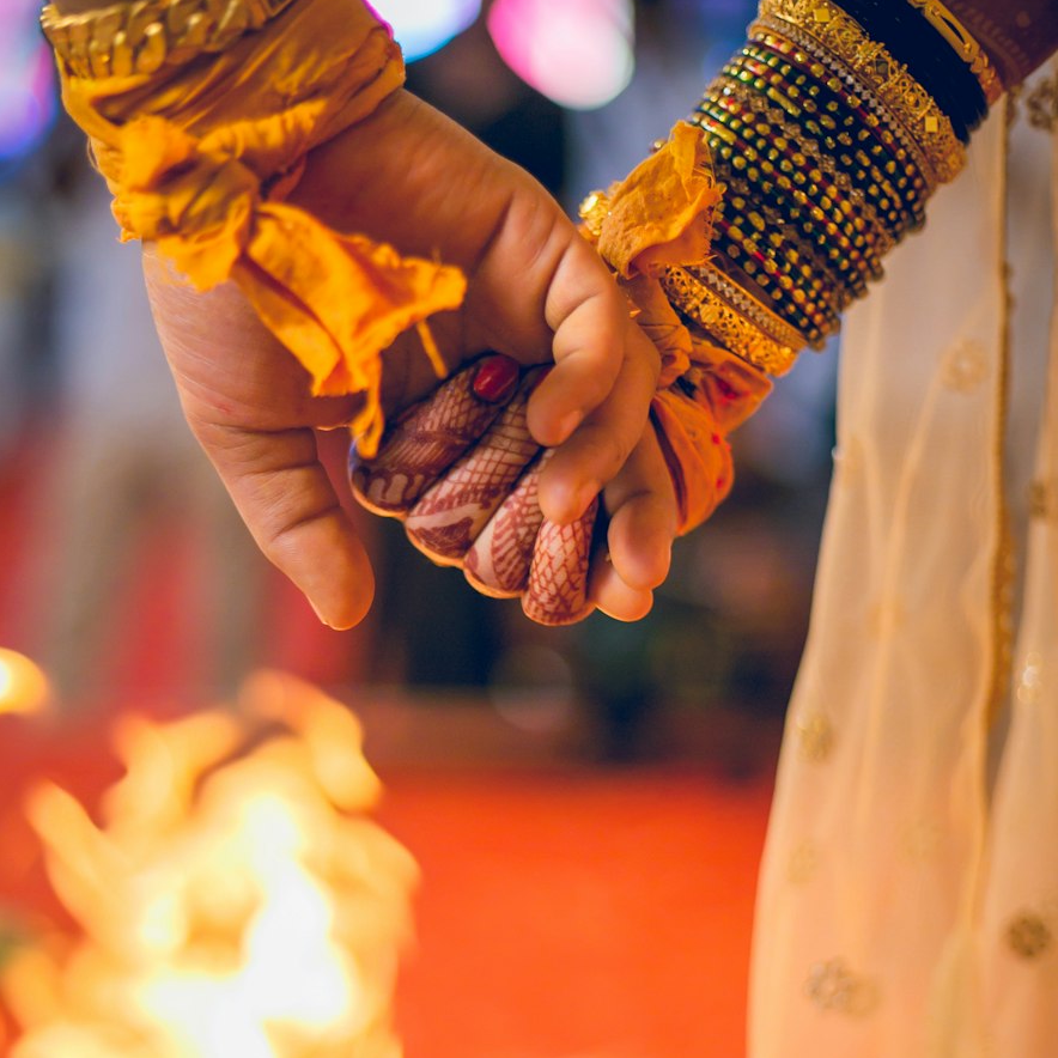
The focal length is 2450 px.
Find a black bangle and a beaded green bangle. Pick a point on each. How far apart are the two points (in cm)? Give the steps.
Black bangle: at (899, 35), depth ≈ 65.3 cm
Beaded green bangle: at (834, 144), depth ≈ 65.7 cm
Difference in the image plane ≈ 3.3 cm
Depth difference = 65.7 − 65.3 = 0.4 cm
Distance = √(difference in the image plane² + depth difference²) = √(3.3² + 0.4²) = 3.3 cm
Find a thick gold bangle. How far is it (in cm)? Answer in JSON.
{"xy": [192, 4], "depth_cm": 59.1}
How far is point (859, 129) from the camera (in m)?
0.656
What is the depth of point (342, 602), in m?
0.661
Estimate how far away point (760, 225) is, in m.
0.658
